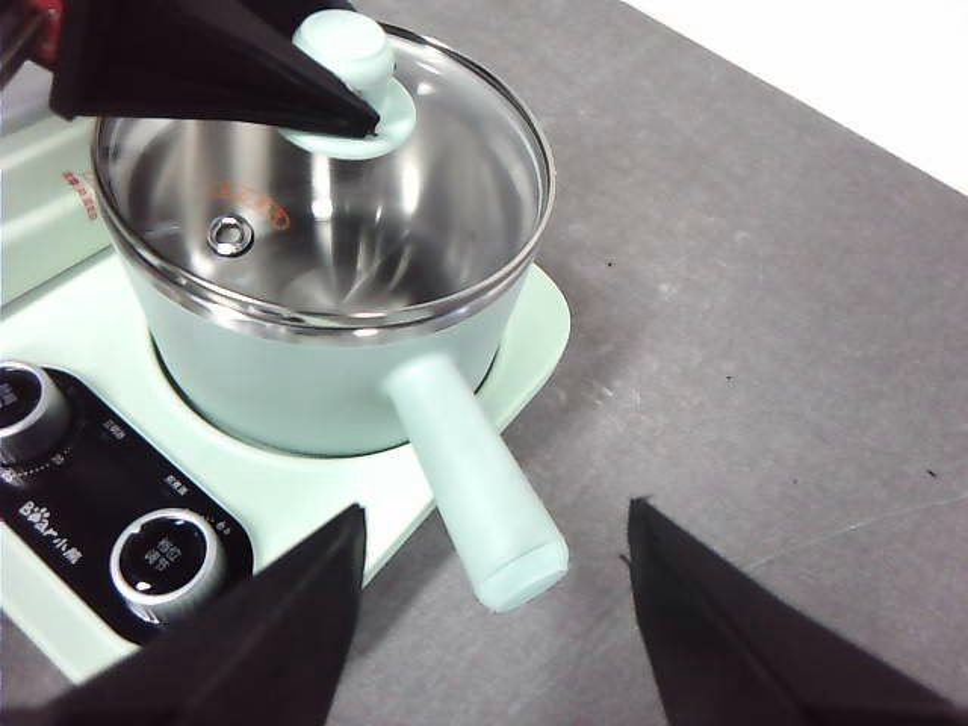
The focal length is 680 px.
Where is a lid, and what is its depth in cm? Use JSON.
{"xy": [257, 226], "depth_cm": 26.1}
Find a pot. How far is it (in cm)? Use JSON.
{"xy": [269, 333], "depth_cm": 20.2}
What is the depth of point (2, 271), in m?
0.270
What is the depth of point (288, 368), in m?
0.216
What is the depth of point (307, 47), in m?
0.206
